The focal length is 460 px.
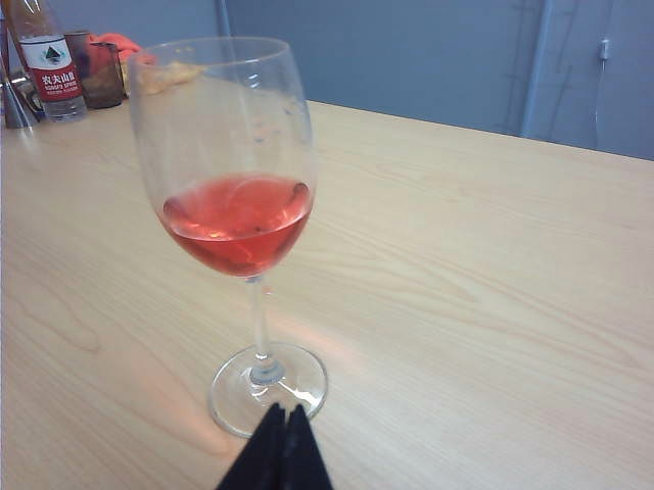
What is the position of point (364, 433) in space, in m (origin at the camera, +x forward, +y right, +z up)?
(0.274, 0.018, -0.112)

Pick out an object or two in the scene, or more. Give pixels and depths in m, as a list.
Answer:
- dark cup (100,72): 0.894 m
- table (491,286): 0.386 m

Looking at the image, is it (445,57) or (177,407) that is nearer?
(177,407)

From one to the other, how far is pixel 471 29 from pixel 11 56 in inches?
60.79

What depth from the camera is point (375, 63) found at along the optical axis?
6.755 ft

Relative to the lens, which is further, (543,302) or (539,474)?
(543,302)

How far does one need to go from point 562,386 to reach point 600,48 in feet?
5.471

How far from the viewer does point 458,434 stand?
0.889 ft

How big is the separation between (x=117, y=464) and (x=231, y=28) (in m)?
2.455

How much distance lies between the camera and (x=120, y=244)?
0.473 meters

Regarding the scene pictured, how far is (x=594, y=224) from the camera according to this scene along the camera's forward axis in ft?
1.518

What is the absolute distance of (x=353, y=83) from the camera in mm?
2154

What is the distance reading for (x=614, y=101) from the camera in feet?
5.318

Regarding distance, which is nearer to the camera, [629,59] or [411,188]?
[411,188]

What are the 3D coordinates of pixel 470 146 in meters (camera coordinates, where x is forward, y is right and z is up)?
(0.656, 0.194, 0.137)

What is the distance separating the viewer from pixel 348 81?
7.089 ft

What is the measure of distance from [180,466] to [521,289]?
282 millimetres

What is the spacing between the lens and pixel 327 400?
295 mm
